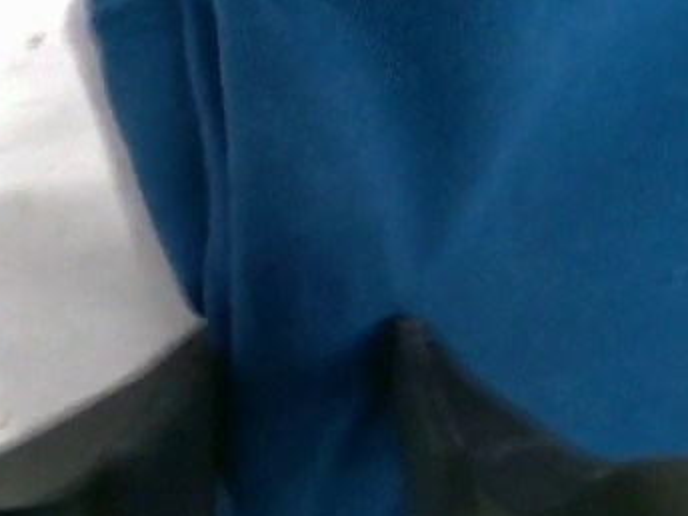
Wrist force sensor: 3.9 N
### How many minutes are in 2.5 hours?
150 minutes

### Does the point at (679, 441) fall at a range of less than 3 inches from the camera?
Nope.

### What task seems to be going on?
Handling or folding fabric

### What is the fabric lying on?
The fabric is lying on a whitish surface.

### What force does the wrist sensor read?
The wrist sensor reads 3.9 N.

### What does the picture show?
A close-up, blurry view of folded or creased blue fabric on a pale surface, with dark gripper fingers at the bottom edge.

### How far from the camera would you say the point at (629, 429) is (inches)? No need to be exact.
7 inches.

